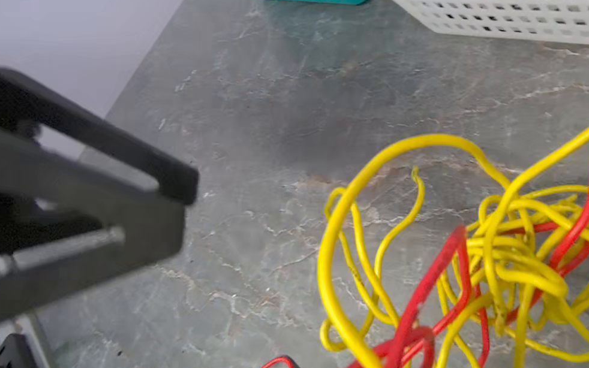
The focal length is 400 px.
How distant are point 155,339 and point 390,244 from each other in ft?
0.73

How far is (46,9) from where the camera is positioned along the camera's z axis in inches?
25.14

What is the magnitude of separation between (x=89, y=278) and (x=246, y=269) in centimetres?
20.3

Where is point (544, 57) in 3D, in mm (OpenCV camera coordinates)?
(155, -75, 219)

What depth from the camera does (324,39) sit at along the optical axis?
386 mm

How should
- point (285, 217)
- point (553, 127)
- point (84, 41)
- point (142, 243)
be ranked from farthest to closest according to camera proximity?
point (84, 41)
point (285, 217)
point (553, 127)
point (142, 243)

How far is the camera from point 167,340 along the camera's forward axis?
365 millimetres

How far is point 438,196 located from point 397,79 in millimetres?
104

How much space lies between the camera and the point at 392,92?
0.979ft

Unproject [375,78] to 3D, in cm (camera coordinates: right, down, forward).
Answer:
(6.6, -7.9, 31.7)

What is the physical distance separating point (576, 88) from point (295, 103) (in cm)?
23.7

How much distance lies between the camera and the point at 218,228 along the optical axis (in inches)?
14.88

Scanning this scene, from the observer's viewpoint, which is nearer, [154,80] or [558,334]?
[558,334]

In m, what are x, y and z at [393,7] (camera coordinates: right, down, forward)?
(0.087, -0.144, 0.336)

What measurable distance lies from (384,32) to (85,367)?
380 mm

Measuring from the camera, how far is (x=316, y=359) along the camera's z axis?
257 millimetres

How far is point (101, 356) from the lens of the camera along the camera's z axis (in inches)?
16.50

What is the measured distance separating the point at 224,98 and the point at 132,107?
203mm

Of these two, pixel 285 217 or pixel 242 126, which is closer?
pixel 285 217

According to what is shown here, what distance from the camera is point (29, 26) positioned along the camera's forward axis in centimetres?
63.5

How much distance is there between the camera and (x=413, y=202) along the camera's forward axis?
248mm

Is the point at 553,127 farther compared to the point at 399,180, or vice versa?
the point at 399,180

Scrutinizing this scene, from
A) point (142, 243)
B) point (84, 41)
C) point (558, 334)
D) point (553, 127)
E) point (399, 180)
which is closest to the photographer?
point (142, 243)
